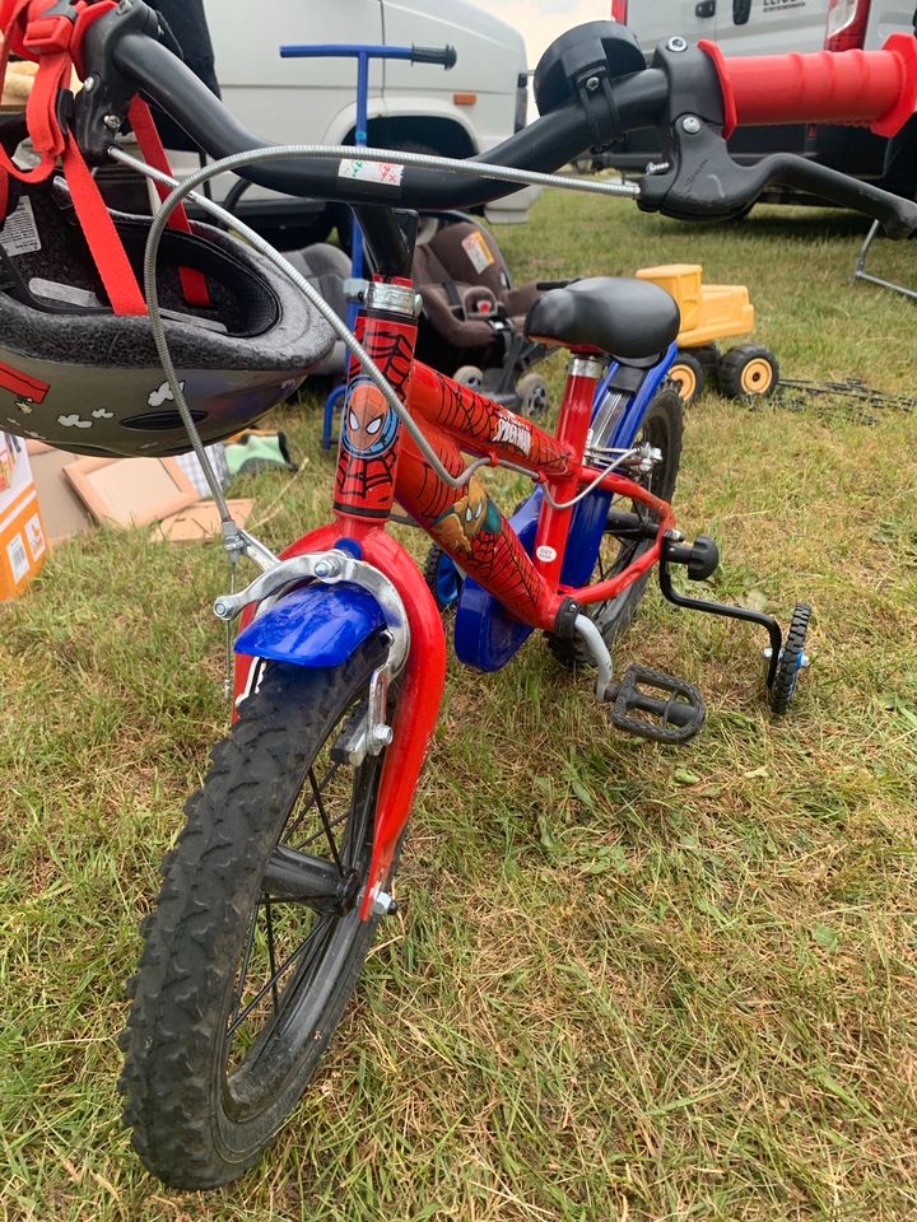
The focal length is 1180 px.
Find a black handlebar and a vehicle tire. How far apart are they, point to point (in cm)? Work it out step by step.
Black handlebar: pixel (325, 175), depth ≈ 57.9 cm
Vehicle tire: pixel (234, 923), depth ≈ 61.6 cm
Gap across the image ≈ 37.9 cm
Depth gap = 61.6 − 57.9 = 3.7 cm
Distance = √(gap across the image² + depth gap²) = √(37.9² + 3.7²) = 38.1 cm
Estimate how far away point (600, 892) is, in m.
0.88
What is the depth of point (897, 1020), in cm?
78.8
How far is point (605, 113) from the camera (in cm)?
56.6
